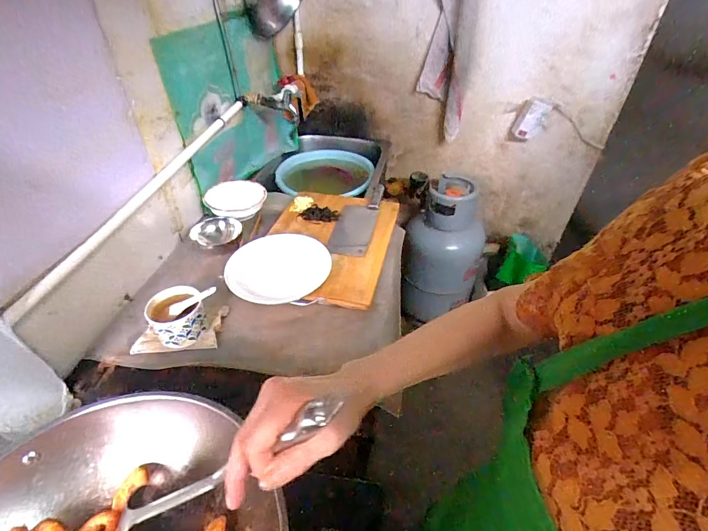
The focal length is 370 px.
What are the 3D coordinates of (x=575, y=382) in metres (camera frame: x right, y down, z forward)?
(0.129, 0.068, 0.216)

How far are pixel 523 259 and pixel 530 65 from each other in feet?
2.524

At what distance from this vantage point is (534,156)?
1.407 m

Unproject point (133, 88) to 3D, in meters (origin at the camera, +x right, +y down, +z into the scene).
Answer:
(-0.397, -0.319, 0.666)

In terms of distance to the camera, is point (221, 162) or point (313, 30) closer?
point (221, 162)

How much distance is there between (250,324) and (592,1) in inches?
54.47

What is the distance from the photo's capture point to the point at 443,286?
153.4 centimetres

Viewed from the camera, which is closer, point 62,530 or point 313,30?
point 62,530

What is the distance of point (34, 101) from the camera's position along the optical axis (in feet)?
1.796

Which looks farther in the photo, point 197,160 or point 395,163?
point 395,163

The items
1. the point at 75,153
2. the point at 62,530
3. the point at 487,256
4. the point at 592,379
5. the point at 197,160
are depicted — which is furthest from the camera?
the point at 487,256

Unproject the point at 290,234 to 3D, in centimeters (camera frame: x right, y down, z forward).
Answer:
(-13.8, -6.7, 80.5)

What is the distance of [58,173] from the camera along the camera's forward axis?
60.8cm

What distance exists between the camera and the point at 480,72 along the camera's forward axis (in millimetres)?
1274

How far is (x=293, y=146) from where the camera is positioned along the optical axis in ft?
4.372

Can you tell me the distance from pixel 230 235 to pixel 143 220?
0.179 meters

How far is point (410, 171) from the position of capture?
4.732 ft

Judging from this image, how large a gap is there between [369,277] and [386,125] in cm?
85.8

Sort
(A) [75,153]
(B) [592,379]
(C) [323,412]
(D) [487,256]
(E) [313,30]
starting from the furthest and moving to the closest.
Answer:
(D) [487,256]
(E) [313,30]
(A) [75,153]
(C) [323,412]
(B) [592,379]

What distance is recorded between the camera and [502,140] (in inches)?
54.89

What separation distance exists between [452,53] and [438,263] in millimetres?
752

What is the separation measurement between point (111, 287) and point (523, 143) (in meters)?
1.393

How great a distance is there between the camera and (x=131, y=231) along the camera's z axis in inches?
29.88
